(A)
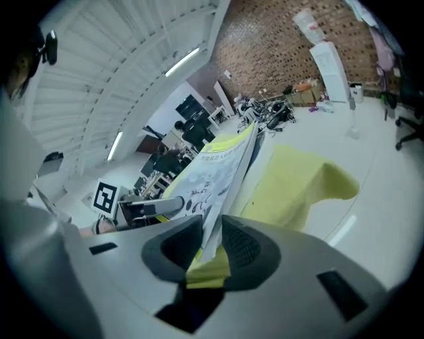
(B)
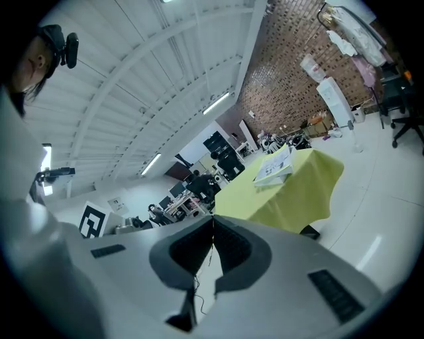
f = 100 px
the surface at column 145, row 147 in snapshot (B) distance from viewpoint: 3.15 metres
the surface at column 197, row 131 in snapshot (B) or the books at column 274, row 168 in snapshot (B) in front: the books at column 274, row 168 in snapshot (B)
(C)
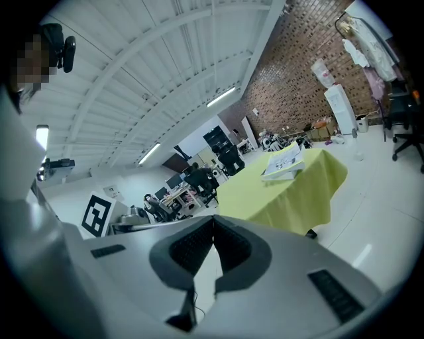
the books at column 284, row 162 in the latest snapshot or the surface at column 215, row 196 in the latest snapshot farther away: the surface at column 215, row 196 in the latest snapshot
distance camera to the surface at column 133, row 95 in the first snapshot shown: 2.15 metres
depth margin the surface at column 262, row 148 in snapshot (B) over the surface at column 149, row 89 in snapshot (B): 2.30 metres
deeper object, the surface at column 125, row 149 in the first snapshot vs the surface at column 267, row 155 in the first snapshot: the surface at column 125, row 149 in the first snapshot
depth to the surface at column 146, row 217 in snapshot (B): 2.95 metres
